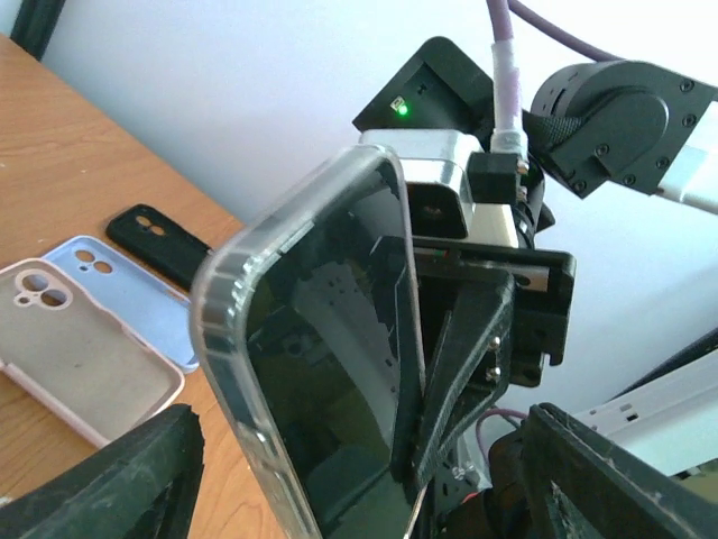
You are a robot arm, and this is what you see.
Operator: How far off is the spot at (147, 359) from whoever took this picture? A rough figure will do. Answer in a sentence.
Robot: The distance from the camera to the spot at (147, 359) is 35 centimeters.
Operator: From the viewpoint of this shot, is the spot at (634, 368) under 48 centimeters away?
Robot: no
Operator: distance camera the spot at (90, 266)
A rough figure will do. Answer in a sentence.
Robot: The spot at (90, 266) lies at roughly 38 centimeters from the camera.
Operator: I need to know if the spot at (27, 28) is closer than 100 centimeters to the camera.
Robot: yes
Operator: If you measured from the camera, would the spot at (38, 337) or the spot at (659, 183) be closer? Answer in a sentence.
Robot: The spot at (38, 337) and the spot at (659, 183) differ in depth, and the closer of them is the spot at (659, 183).
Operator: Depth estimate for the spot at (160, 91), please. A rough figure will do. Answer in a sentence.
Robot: The range from the camera to the spot at (160, 91) is 61 centimeters.
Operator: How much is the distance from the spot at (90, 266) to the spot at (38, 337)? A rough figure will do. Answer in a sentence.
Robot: As the crow flies, the spot at (90, 266) to the spot at (38, 337) is 9 centimeters.
